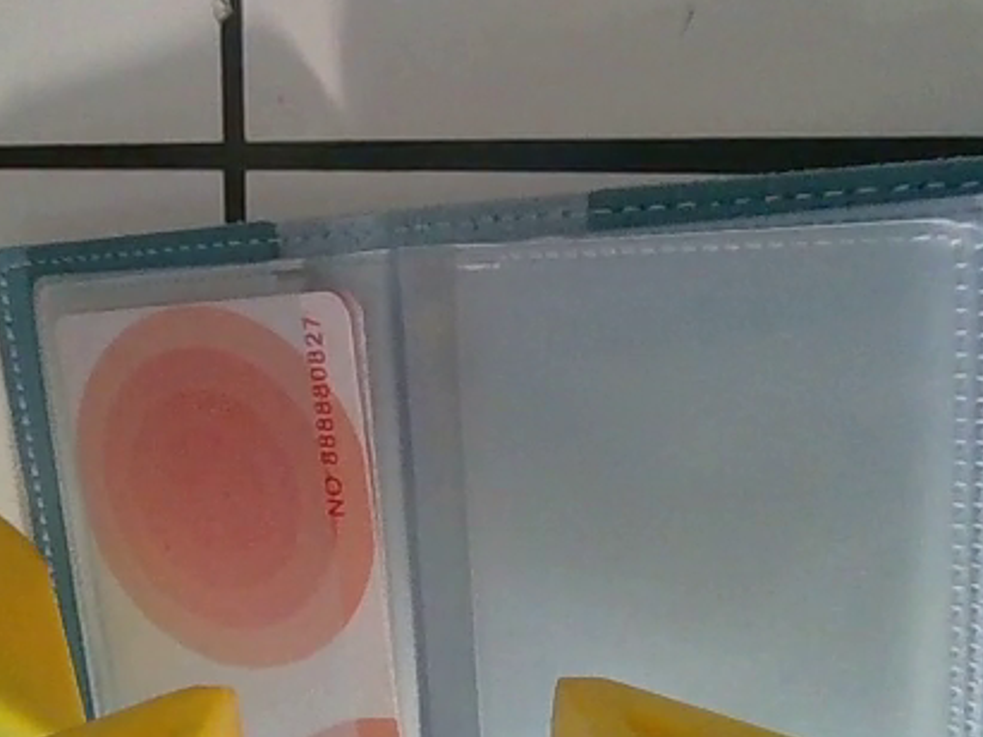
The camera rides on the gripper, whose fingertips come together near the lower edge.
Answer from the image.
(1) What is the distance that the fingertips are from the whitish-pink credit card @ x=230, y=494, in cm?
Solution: 5.4cm
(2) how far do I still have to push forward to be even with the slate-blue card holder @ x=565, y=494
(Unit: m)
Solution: 0.033m
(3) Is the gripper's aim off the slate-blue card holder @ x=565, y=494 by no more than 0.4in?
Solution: No
